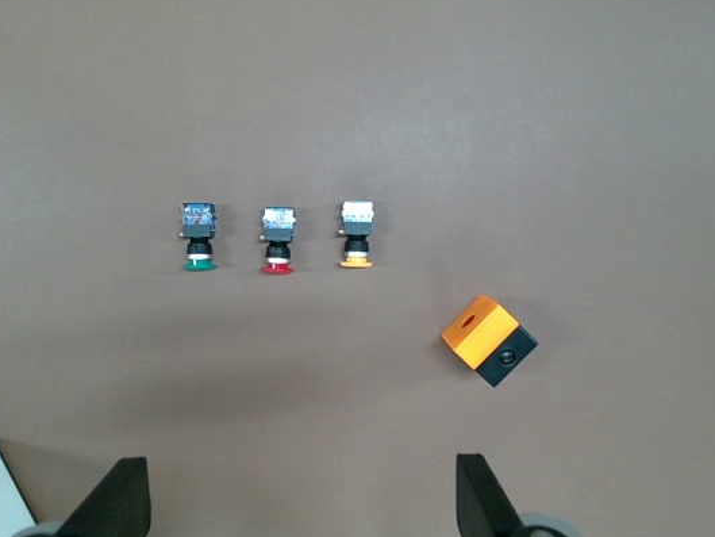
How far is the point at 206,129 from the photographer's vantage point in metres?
0.619

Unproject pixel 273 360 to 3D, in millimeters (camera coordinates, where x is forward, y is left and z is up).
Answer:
(654, 106, -116)

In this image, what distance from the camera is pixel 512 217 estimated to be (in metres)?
0.646

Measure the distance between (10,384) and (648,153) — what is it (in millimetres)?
843

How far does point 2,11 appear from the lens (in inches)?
23.36

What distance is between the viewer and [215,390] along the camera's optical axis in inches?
25.79

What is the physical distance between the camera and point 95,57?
23.77 inches

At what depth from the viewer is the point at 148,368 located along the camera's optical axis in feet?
2.126

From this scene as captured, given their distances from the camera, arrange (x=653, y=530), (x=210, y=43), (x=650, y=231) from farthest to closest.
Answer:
(x=653, y=530) > (x=650, y=231) > (x=210, y=43)

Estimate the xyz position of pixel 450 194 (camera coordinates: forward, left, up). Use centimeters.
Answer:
(64.0, -11.2, 9.0)

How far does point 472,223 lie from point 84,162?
0.476 m

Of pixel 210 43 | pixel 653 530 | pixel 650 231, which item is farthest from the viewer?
pixel 653 530

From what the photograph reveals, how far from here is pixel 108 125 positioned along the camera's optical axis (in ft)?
2.013

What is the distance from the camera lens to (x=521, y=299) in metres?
0.658

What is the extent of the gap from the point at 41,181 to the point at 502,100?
564mm

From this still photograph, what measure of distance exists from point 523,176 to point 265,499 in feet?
1.723

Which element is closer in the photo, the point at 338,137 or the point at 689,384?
the point at 338,137

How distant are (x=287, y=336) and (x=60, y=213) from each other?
0.316 metres

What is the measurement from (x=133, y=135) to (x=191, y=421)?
362 mm

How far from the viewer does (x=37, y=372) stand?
2.107ft

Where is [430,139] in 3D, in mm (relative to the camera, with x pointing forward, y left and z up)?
(632, -87, 154)

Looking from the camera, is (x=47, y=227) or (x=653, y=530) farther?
(x=653, y=530)

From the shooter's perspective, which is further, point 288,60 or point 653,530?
point 653,530
